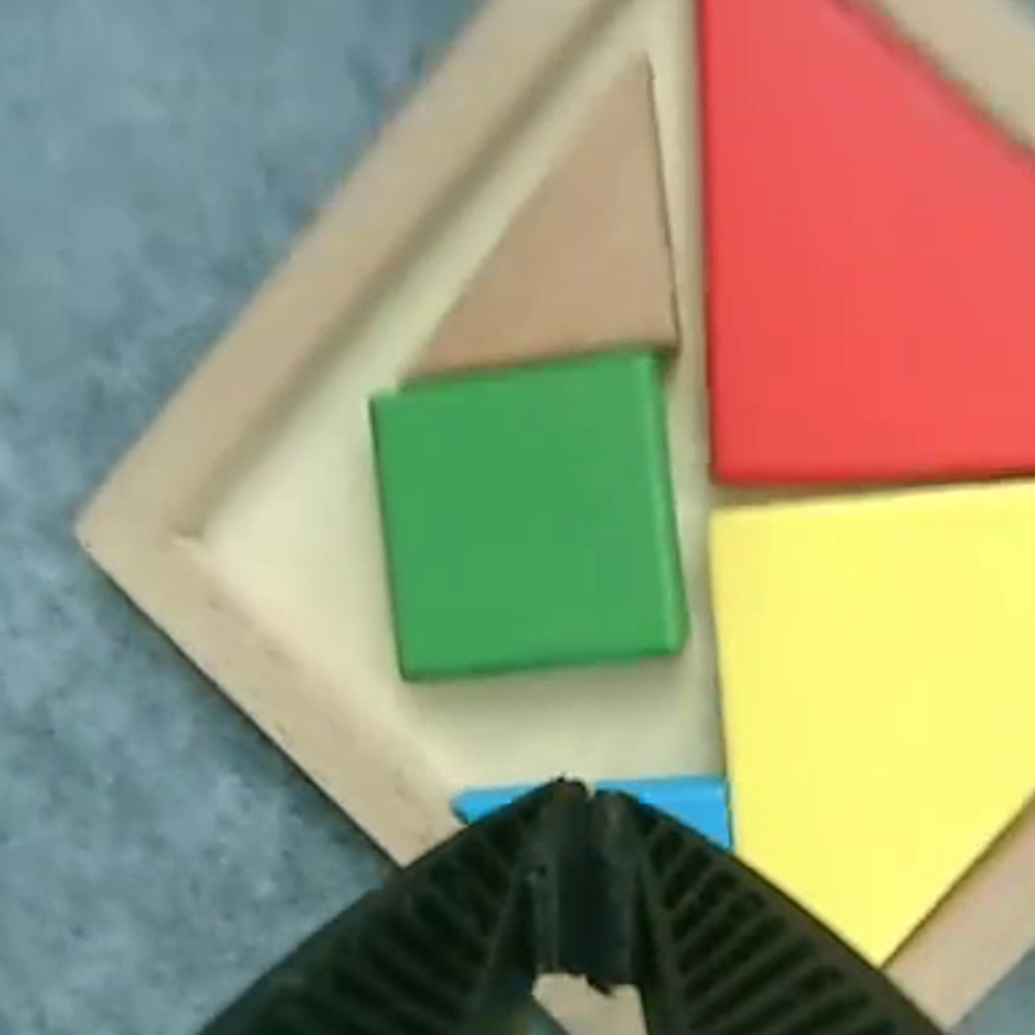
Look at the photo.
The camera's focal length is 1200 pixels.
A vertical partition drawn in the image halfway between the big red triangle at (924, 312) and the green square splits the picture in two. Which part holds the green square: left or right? left
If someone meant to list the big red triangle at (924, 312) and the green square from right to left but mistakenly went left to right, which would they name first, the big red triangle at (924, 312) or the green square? the green square
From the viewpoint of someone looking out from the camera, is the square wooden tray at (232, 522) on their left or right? left
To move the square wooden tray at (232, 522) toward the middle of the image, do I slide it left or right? right
